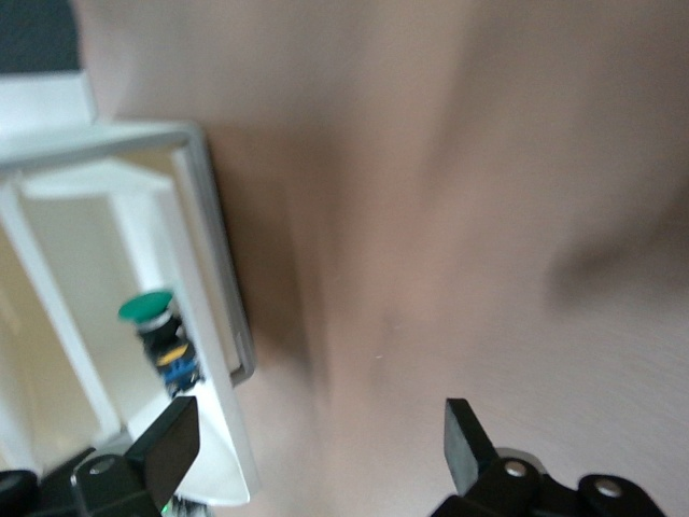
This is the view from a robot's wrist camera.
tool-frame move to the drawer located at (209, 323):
9.5 centimetres to the left, then 0.3 centimetres up, then 15.1 centimetres forward
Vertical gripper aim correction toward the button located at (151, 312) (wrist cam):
up
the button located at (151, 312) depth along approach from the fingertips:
14.6 centimetres
